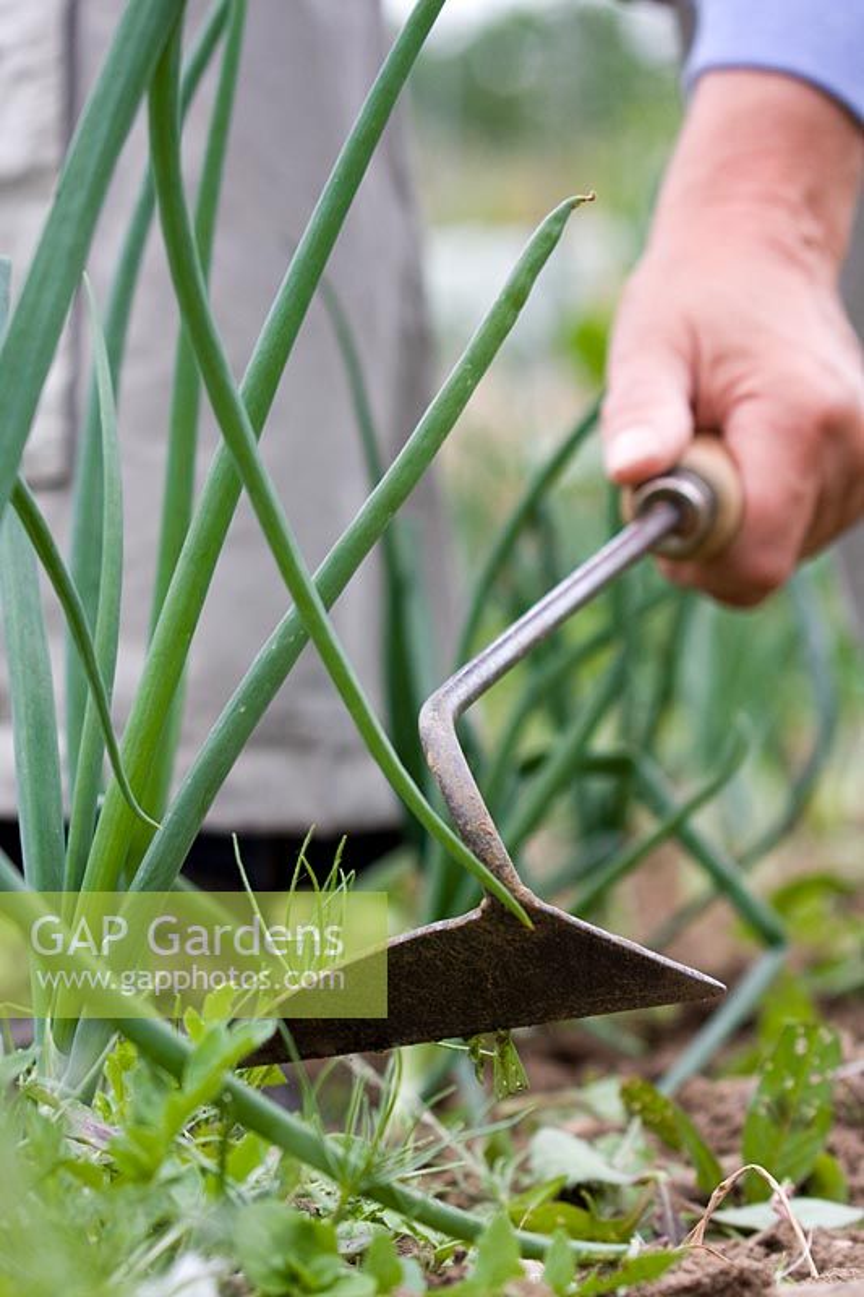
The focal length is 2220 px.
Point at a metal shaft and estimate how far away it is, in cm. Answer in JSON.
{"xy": [504, 660], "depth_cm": 73.0}
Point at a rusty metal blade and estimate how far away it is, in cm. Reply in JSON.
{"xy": [500, 981], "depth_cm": 62.7}
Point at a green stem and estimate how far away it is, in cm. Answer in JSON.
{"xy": [260, 477], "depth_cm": 56.7}
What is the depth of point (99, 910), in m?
0.625
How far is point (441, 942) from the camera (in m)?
0.623
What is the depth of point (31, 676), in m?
0.638
